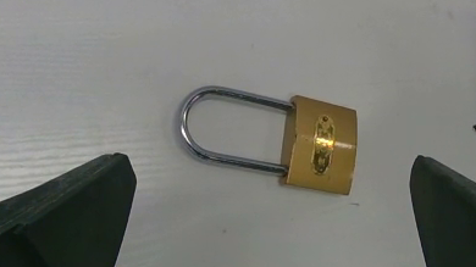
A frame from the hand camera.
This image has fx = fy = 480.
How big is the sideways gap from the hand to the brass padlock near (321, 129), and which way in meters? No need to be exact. Looks like 0.03 meters to the right.
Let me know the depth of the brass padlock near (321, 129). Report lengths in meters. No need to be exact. 0.30 meters, roughly.
